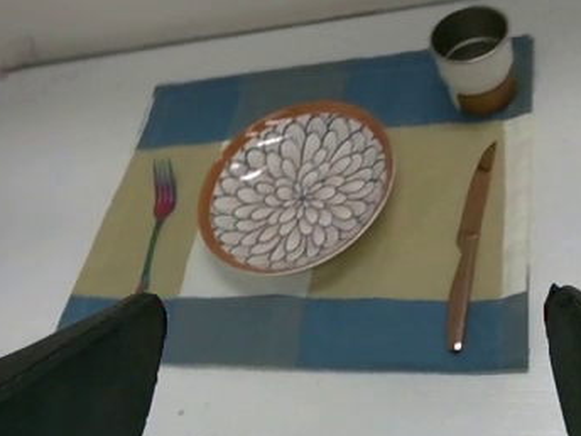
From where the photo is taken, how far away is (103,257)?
74.5 cm

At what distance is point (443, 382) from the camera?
52.1 cm

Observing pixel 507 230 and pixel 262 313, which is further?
pixel 262 313

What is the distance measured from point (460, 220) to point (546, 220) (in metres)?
0.08

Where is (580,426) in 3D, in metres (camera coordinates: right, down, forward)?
(0.054, 0.039, 0.119)

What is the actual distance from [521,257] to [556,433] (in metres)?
0.15

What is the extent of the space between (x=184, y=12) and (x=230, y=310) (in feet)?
1.48

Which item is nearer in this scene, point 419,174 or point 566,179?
point 566,179

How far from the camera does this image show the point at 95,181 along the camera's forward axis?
0.83 metres

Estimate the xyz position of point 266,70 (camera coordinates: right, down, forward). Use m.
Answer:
(-0.028, -0.179, 0.820)

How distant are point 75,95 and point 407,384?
2.097 ft

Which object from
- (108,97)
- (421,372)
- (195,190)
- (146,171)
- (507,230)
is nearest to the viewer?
(421,372)

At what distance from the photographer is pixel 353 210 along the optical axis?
63.8 centimetres

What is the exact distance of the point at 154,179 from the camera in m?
0.78

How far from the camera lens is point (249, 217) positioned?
0.69 meters

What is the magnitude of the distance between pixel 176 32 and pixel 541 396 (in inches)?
27.03

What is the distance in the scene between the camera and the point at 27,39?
1.01 metres

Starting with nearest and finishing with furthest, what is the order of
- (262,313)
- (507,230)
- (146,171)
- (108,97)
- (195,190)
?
(507,230) < (262,313) < (195,190) < (146,171) < (108,97)

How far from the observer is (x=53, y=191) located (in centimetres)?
84.8

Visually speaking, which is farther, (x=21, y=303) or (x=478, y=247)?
(x=21, y=303)

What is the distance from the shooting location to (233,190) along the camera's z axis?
0.70m

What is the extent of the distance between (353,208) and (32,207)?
0.42m

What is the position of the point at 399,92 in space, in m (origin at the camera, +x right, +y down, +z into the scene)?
(0.118, -0.135, 0.709)
